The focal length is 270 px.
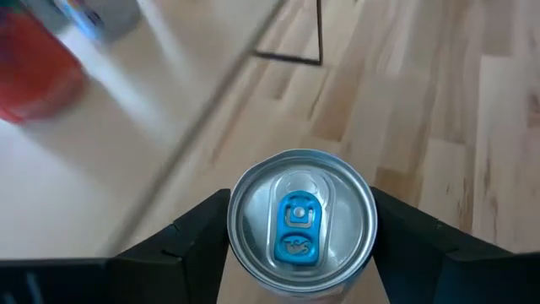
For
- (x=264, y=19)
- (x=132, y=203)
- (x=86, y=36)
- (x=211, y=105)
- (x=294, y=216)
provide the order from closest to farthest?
(x=294, y=216)
(x=132, y=203)
(x=211, y=105)
(x=264, y=19)
(x=86, y=36)

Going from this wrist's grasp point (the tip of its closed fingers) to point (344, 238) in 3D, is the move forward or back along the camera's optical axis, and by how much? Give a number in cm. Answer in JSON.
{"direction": "back", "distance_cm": 2.6}

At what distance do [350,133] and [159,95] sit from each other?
8.38 inches

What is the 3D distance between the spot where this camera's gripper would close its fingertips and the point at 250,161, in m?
0.214

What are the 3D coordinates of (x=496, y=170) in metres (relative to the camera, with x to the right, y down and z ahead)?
(0.219, 0.015, 0.263)

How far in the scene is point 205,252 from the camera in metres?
0.072

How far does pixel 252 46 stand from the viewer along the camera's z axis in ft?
0.669

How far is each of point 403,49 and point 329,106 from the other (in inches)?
5.55

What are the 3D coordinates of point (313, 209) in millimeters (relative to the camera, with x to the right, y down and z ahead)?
(13, 17, 87)

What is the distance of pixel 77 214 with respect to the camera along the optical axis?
0.478ft

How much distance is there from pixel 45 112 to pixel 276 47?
320 mm

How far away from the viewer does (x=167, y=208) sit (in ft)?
1.010

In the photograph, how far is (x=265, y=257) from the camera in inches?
3.30

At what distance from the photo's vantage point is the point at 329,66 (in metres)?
0.381

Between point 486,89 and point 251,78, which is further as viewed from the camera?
point 251,78

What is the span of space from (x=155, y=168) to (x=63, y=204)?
55 millimetres

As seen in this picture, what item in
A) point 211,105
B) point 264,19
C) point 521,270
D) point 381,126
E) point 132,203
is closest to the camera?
point 521,270

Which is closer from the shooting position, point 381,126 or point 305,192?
point 305,192

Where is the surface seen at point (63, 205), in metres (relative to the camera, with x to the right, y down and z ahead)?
(-0.116, 0.028, 0.150)

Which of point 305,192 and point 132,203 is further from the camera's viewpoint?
point 132,203

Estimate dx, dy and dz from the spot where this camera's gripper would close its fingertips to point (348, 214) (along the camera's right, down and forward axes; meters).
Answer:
(0.014, 0.000, -0.023)

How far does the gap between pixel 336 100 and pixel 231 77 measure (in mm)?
191

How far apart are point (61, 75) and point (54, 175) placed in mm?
69

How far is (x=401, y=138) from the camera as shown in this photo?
0.301 m

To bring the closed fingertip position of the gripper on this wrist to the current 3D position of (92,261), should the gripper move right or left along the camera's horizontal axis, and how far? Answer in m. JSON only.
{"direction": "left", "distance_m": 0.034}

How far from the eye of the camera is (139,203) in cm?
14.6

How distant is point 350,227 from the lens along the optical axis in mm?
85
